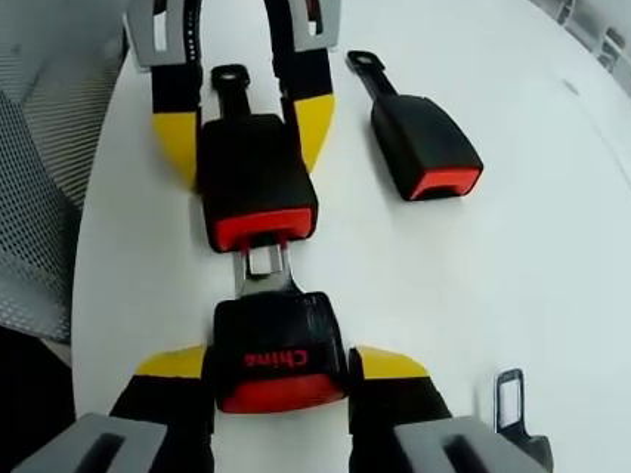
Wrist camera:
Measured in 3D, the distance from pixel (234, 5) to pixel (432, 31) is 243 millimetres.
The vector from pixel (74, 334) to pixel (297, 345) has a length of 108 millimetres.
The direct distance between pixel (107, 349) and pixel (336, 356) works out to 103 millimetres.
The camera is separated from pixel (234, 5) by 288 millimetres.
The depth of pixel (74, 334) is 113 millimetres.
